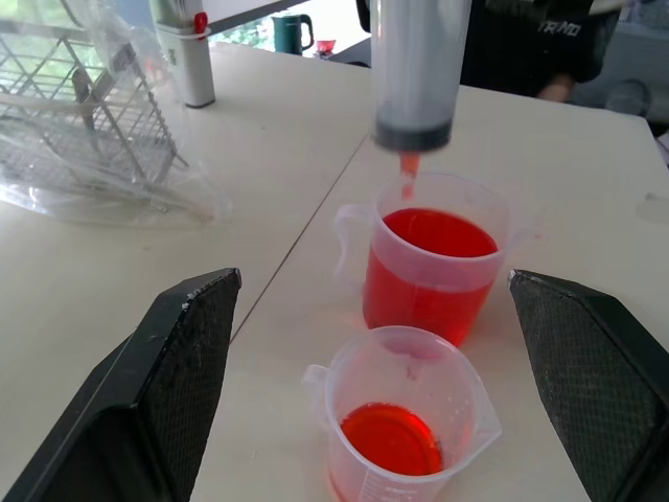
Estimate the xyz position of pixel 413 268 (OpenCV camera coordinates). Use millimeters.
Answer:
(47, 9, 246)

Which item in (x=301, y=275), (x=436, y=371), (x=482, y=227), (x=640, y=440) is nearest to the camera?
(x=640, y=440)

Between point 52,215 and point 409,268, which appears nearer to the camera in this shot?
point 409,268

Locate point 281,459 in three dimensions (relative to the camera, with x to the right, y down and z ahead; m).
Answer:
(-0.031, 0.121, 0.240)

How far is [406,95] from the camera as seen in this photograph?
172 mm

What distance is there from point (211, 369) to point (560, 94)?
122.3 centimetres

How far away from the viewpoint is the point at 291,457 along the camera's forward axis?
242 millimetres

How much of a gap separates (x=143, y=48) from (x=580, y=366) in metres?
0.377

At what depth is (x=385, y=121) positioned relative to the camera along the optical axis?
186 mm

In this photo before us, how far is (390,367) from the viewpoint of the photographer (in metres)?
0.233

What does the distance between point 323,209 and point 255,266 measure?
0.101 meters

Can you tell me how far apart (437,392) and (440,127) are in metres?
0.140

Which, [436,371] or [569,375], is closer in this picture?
[569,375]

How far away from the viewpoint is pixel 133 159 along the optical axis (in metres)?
0.356

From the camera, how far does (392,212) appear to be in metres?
0.293

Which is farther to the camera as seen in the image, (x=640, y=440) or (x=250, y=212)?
(x=250, y=212)

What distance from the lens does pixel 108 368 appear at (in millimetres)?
60

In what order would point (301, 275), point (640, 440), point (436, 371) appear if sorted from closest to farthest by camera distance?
point (640, 440), point (436, 371), point (301, 275)

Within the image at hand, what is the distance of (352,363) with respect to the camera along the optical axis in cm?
23.0

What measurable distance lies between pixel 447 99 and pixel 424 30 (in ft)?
0.105

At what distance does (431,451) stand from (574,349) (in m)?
0.186

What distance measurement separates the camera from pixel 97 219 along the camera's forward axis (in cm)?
37.8

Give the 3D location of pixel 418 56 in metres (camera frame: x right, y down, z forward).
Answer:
(0.033, -0.077, 0.161)
